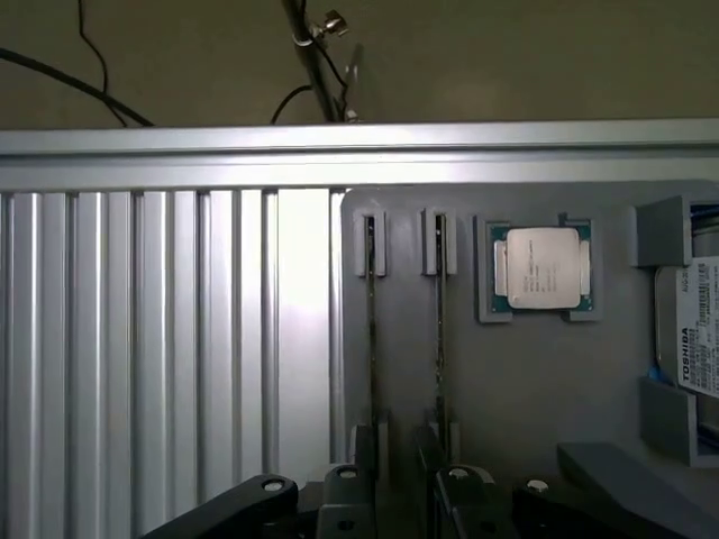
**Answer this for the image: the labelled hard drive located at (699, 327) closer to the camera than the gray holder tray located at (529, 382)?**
yep

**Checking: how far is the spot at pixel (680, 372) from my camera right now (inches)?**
Roughly 8.3 in from the viewpoint.

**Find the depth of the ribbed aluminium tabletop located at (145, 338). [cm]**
25.6 cm or so.

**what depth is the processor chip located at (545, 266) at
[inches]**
Maybe 9.0 in.

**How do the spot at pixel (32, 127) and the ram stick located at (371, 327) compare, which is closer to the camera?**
The nearer one is the ram stick located at (371, 327).

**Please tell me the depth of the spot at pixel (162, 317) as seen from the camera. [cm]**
Approximately 25.6 cm.

